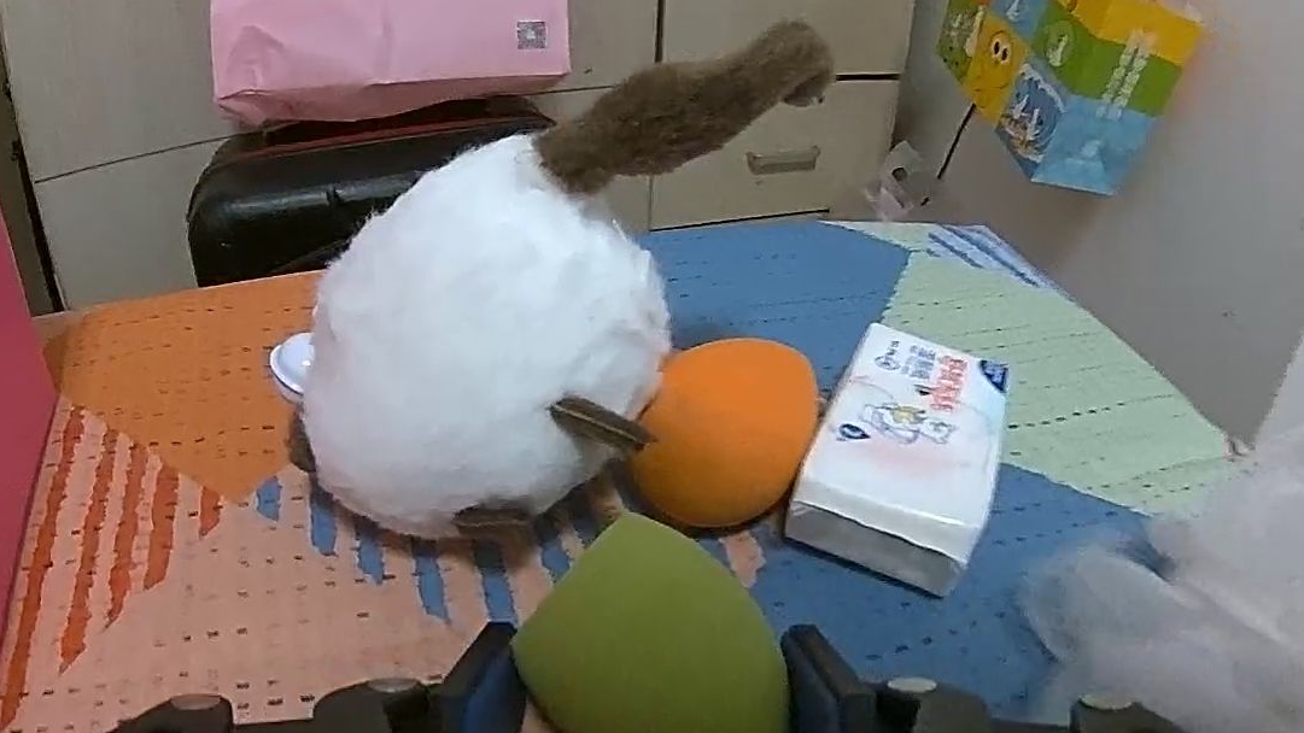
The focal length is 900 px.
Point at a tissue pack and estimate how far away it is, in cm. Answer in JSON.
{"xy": [905, 458], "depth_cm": 19.4}
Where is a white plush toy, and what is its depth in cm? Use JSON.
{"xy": [486, 377], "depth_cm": 16.3}
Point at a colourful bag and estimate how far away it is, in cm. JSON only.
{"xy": [1066, 29], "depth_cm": 64.3}
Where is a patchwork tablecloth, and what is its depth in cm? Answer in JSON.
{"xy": [148, 534], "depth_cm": 19.3}
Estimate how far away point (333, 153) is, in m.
0.72
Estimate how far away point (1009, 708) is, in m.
0.17
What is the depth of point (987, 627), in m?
0.18
